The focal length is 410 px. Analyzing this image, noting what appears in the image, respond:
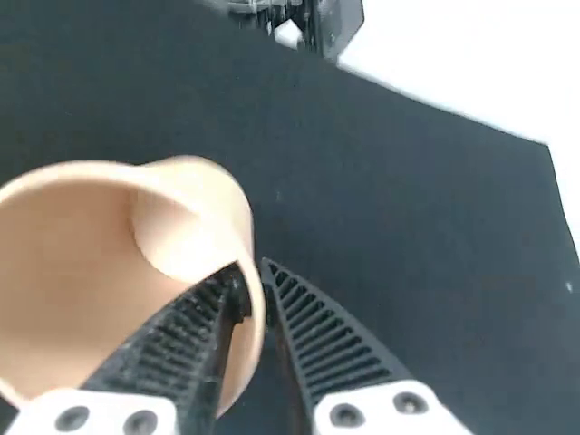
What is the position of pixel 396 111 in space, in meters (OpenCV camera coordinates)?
(0.117, -0.105, 0.432)

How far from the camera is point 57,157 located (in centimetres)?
26.8

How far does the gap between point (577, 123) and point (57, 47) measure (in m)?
0.677

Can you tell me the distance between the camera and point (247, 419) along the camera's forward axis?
0.804ft

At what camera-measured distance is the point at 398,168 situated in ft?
1.295

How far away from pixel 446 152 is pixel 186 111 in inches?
10.70

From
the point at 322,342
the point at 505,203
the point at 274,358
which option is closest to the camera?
the point at 322,342

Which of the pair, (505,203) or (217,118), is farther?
(505,203)

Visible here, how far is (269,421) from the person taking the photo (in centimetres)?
24.9

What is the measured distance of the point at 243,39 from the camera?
15.29 inches

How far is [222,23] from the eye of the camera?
38.7 cm

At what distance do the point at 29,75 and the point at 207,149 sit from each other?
0.129m

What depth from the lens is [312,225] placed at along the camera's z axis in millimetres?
324

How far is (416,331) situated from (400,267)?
0.168 ft

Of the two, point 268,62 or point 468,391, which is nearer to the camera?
point 468,391

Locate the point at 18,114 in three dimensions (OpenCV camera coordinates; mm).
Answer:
(-174, -64, 270)

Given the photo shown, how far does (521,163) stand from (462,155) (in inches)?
3.67

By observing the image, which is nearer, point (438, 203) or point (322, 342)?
point (322, 342)

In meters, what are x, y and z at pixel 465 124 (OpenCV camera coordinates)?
(0.206, -0.100, 0.471)

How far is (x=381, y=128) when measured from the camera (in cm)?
41.0

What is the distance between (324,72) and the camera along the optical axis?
16.31 inches

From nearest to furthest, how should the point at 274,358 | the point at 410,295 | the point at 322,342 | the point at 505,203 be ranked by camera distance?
the point at 322,342 → the point at 274,358 → the point at 410,295 → the point at 505,203

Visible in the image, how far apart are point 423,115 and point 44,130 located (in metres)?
0.359
